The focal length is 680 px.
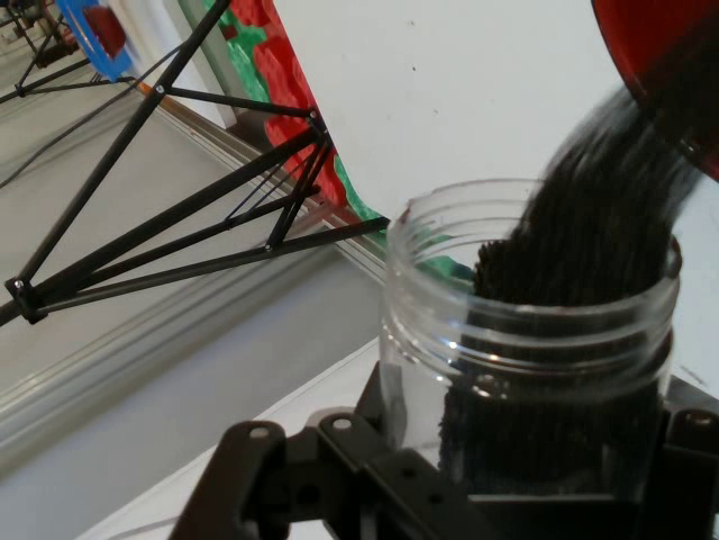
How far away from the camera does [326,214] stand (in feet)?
3.656

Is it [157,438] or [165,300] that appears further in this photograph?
[165,300]

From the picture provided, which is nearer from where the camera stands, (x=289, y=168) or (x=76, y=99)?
(x=289, y=168)

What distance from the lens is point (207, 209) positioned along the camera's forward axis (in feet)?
4.736

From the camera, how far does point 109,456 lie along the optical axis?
0.916 meters

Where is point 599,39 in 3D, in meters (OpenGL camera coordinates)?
(0.116, 0.112, -0.332)

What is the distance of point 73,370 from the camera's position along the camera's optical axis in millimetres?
1012

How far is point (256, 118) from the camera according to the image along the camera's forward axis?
1742 mm

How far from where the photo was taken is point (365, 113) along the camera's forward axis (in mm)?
639

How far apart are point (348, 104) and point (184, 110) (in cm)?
159.5

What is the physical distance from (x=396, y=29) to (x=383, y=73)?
60 millimetres

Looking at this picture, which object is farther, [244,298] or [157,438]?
[244,298]

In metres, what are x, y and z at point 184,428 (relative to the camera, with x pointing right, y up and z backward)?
(-0.232, -0.210, -0.910)

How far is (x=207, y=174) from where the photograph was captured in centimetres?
177.1

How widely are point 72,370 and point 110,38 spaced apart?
107.6 centimetres

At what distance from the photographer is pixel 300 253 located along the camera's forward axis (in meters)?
1.121

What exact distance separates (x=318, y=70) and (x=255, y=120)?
1.083 meters
